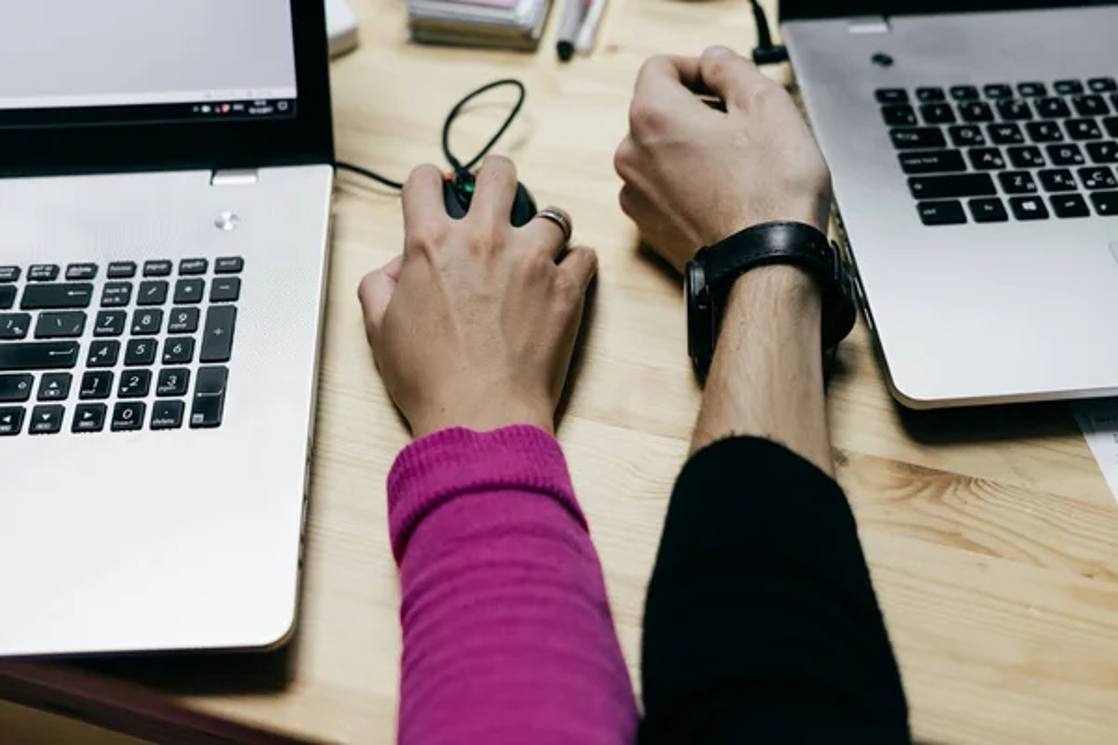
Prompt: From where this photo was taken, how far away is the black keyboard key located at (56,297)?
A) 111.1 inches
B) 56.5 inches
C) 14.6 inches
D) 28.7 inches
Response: D)

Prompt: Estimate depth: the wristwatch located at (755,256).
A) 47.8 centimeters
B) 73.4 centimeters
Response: B)

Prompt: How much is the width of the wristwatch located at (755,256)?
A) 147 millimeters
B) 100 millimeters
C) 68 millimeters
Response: C)

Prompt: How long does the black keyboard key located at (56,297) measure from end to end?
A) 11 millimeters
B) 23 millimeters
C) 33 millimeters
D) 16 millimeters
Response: C)

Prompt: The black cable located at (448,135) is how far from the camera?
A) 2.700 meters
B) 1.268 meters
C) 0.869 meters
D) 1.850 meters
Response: C)

